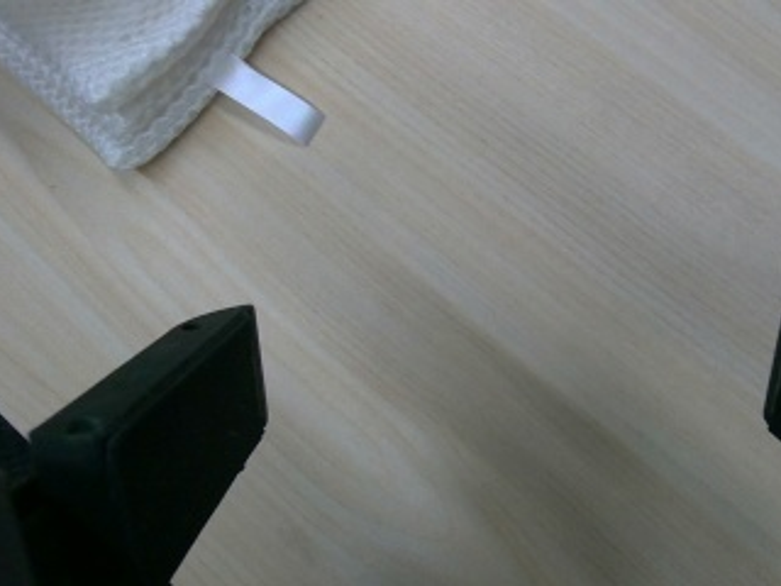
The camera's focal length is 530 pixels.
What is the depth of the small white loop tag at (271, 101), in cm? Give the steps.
Actual size ≈ 3.2 cm
Edge pixels: (223, 69), (317, 131)
Size in the image = √((317 - 223)² + (131 - 69)²) = 113 px
Depth = focal length × actual size / size in the image = 530 × 3.2 / 113 = 15.0 cm
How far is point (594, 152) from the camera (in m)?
0.144
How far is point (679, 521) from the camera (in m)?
0.134
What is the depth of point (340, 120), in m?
0.151
